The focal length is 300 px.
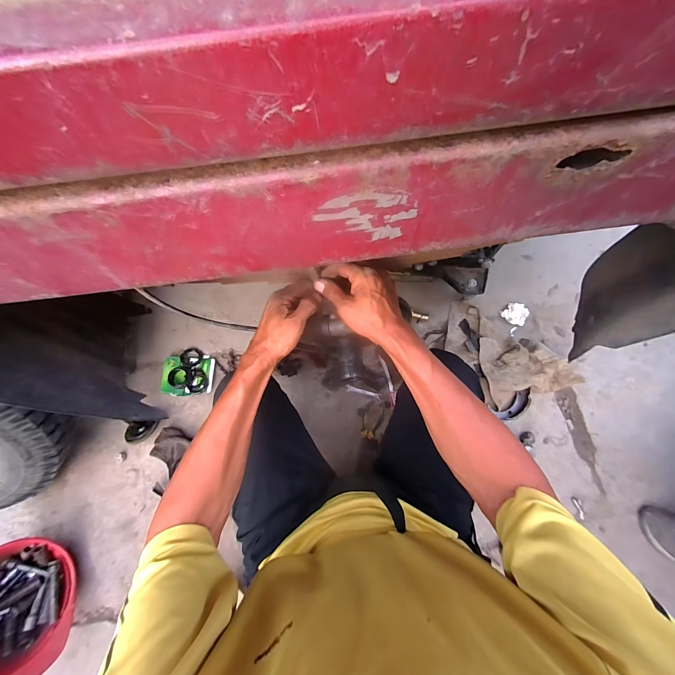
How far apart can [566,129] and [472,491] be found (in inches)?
15.32

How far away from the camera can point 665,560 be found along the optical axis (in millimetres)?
808

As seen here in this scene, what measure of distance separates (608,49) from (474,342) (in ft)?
3.139

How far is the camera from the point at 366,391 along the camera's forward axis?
35.97 inches

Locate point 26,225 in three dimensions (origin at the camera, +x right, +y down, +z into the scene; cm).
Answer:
(-10.8, -3.9, 10.2)

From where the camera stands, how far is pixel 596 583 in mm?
238

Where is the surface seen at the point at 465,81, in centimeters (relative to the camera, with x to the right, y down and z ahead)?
(3.3, -6.6, 7.6)

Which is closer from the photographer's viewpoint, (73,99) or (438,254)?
(73,99)

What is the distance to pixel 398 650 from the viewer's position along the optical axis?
22.2 cm

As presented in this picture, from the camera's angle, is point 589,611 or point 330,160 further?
point 589,611

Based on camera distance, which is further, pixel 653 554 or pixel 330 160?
pixel 653 554

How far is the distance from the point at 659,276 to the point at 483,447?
0.330m

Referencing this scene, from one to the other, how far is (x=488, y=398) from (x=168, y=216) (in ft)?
3.096

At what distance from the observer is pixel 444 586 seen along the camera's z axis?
0.954ft

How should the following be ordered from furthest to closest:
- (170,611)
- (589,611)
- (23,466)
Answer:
1. (23,466)
2. (170,611)
3. (589,611)

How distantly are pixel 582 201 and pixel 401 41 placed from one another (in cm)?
10.2

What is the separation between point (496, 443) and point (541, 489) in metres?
0.063

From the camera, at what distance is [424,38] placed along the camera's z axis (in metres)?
0.067

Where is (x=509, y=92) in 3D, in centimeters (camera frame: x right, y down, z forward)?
(4.6, -6.6, 8.0)

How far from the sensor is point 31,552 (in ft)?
2.443

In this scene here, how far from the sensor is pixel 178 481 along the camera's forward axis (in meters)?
0.358

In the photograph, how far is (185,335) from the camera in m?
0.938

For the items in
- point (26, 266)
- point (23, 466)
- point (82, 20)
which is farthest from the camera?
point (23, 466)
